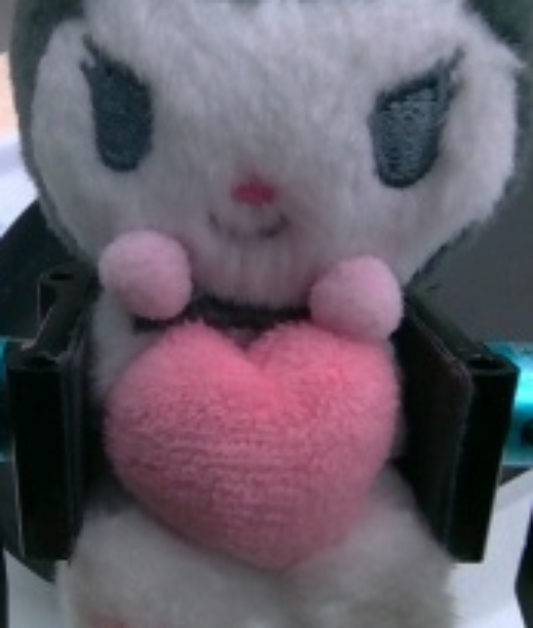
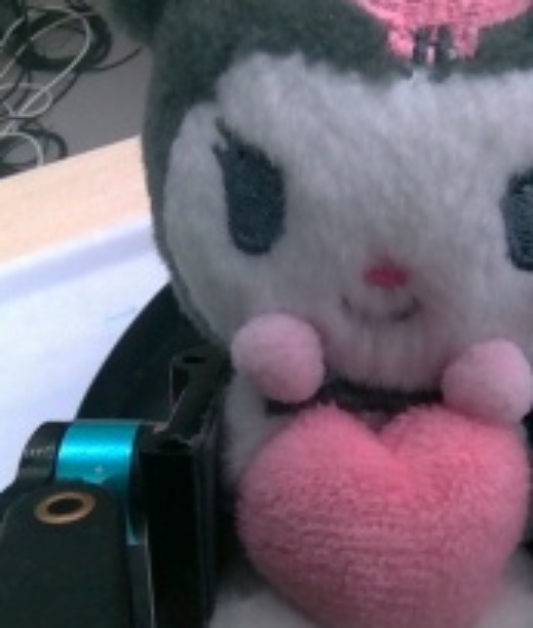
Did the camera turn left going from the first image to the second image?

Yes.

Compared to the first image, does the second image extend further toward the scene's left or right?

Left.

